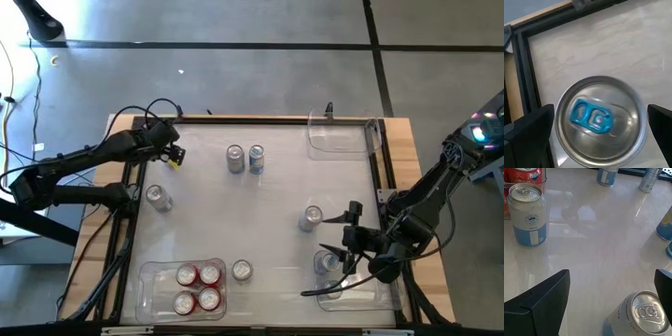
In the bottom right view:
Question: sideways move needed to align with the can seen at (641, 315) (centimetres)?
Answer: Right: 4.0 centimetres.

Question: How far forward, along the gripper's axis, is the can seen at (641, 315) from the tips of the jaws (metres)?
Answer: Around 0.056 metres.

